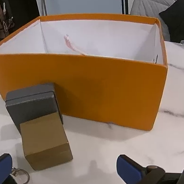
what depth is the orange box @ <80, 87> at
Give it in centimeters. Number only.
25
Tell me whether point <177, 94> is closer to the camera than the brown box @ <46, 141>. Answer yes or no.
No.
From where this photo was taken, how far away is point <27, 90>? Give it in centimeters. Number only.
24
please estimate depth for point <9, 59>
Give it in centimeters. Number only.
25
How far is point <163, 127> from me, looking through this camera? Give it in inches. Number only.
11
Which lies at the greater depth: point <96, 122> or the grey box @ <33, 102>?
point <96, 122>
